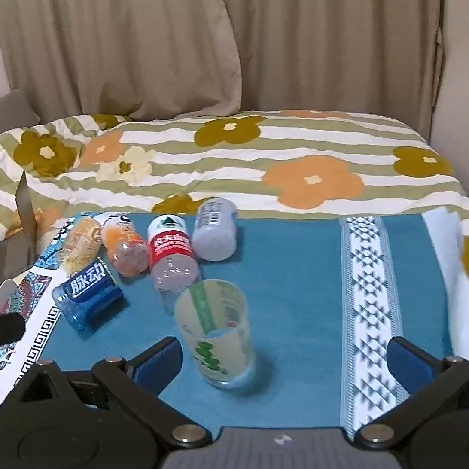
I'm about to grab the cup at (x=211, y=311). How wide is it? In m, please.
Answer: It measures about 0.056 m.
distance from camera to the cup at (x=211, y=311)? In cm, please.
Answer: 29.0 cm.
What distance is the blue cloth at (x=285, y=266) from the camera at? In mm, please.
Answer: About 433 mm.
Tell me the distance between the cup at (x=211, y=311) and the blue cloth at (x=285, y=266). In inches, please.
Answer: I'd say 6.5 in.
